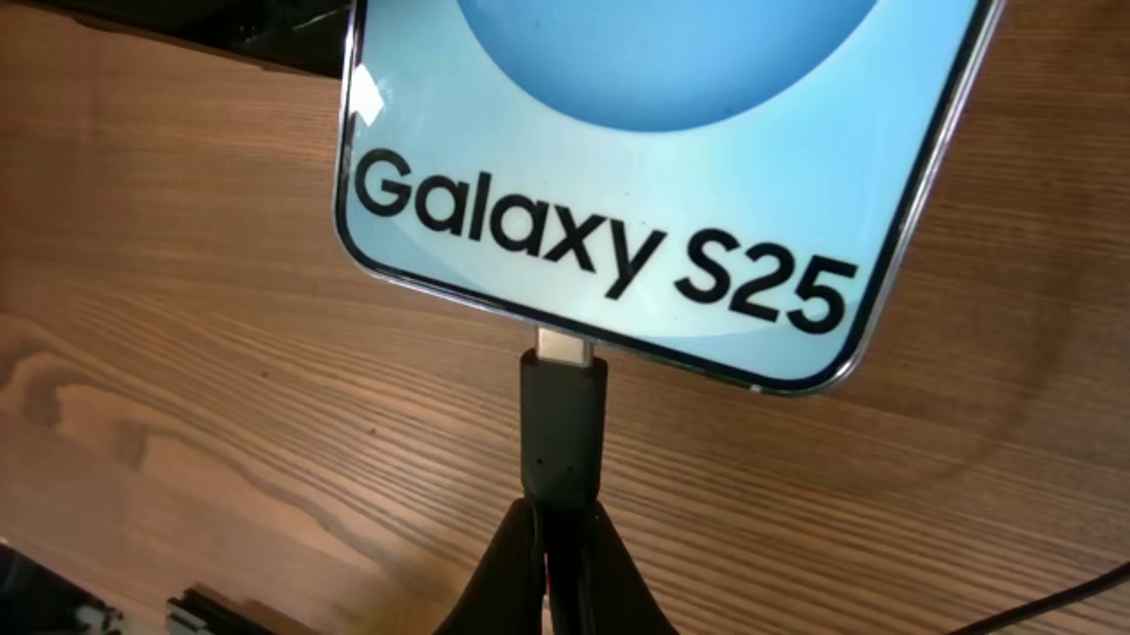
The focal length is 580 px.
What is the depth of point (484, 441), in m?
0.347
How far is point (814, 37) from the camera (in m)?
0.060
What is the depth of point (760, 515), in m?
0.288
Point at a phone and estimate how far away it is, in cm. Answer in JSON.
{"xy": [638, 168], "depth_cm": 6.7}
